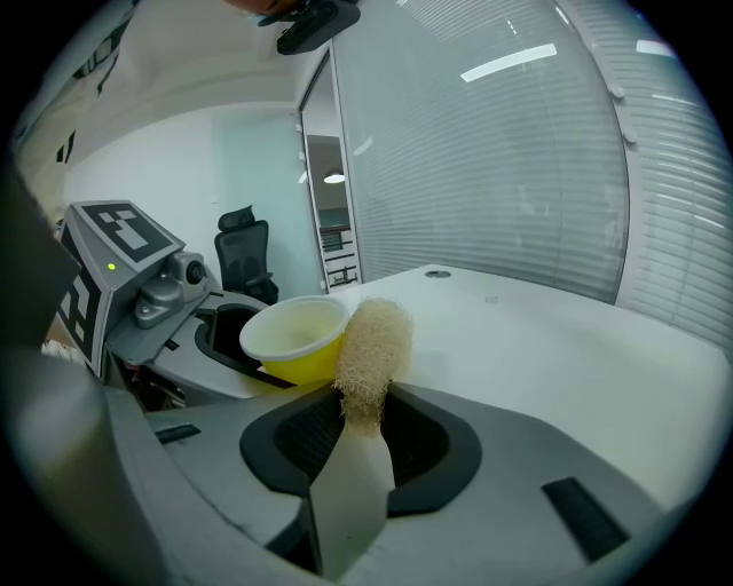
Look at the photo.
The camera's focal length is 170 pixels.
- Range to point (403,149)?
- around 51.3 cm
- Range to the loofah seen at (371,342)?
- around 10.4 cm
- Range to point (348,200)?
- around 92.7 cm
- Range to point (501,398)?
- around 10.4 cm
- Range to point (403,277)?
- around 43.1 cm
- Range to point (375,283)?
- around 41.0 cm
